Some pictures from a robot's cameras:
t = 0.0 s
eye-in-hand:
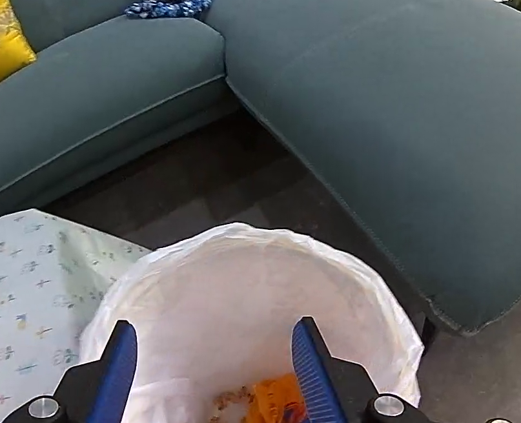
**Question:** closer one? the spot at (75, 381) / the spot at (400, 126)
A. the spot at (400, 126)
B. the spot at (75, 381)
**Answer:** B

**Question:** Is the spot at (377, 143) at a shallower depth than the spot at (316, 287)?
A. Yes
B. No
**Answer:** B

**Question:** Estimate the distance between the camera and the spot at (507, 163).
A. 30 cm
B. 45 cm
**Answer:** B

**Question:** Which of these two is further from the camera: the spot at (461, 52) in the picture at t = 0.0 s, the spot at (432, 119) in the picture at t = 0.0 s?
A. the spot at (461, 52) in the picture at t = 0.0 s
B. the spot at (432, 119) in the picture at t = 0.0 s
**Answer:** A

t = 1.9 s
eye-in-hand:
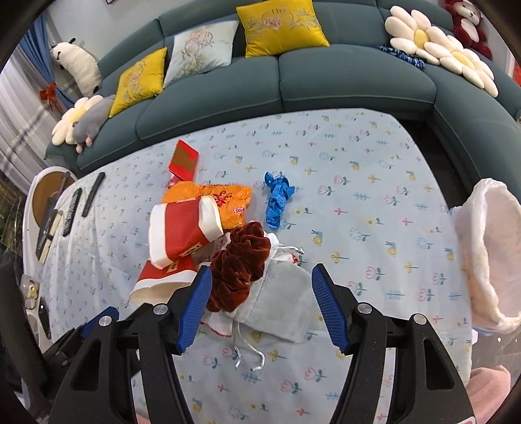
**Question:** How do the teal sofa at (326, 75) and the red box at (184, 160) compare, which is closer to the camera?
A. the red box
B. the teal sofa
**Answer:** A

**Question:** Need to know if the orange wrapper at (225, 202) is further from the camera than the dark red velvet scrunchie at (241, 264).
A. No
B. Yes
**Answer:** B

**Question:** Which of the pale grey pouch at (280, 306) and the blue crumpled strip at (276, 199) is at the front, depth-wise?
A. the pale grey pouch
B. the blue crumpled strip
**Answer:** A

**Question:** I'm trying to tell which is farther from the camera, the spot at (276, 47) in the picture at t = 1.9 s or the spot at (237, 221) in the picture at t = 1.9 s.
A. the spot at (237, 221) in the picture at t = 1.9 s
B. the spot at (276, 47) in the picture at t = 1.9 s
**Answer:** B

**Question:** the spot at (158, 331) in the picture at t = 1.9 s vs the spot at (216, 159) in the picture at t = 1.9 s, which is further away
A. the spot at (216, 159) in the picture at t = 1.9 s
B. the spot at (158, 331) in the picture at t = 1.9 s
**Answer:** A

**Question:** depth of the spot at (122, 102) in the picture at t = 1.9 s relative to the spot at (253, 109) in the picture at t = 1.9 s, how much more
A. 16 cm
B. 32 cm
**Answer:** A

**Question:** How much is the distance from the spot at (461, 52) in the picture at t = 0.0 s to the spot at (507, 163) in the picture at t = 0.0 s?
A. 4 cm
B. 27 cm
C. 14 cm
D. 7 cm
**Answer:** B

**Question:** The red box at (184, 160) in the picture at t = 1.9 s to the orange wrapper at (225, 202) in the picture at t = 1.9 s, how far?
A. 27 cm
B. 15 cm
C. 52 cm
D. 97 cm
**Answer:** B

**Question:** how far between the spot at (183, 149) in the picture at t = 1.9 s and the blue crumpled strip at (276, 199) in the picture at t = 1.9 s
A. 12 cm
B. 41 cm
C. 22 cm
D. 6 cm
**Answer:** C

